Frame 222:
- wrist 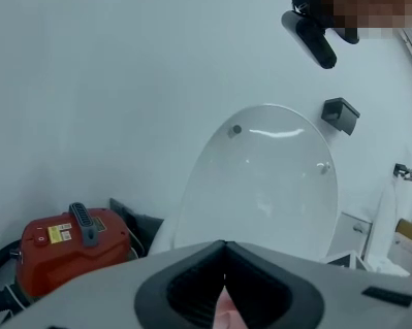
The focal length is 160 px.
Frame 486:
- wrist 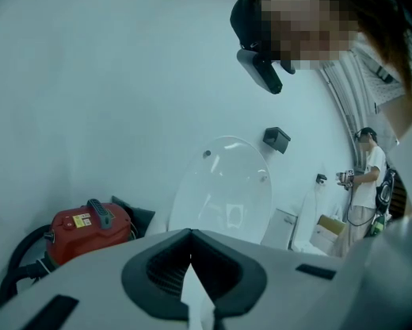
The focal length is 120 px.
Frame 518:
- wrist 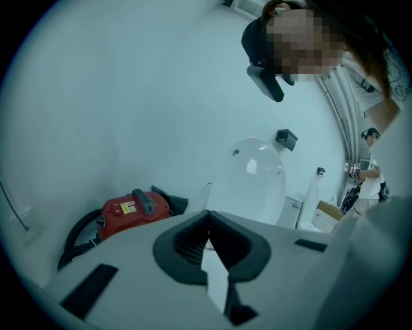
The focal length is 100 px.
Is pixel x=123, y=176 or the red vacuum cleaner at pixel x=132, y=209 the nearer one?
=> The red vacuum cleaner at pixel x=132, y=209
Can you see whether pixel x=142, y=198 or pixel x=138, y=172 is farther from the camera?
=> Pixel x=138, y=172
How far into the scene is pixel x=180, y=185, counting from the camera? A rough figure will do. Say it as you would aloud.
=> Six hundred thirty-six millimetres
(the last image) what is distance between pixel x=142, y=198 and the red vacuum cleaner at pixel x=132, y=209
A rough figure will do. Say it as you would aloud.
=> Fifty-eight millimetres
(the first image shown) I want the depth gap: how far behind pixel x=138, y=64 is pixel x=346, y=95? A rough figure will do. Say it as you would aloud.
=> One hundred thirteen millimetres
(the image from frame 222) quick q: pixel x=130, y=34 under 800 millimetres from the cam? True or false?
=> True
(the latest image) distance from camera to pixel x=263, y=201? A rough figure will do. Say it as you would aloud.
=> Three hundred sixty millimetres
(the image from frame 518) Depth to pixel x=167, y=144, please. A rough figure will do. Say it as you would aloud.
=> Five hundred seventy-seven millimetres
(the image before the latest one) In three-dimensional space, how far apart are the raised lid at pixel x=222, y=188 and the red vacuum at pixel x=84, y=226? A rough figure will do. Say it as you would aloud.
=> Four hundred forty millimetres
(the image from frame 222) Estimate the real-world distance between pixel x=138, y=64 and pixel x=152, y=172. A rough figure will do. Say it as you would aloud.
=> Four hundred seventeen millimetres
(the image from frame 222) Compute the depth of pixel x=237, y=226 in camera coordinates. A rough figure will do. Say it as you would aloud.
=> Two hundred sixty-two millimetres
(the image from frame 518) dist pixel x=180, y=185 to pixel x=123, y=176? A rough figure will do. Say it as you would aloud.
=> Four hundred seven millimetres
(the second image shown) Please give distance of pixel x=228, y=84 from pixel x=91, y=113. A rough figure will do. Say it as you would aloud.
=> Eight hundred four millimetres
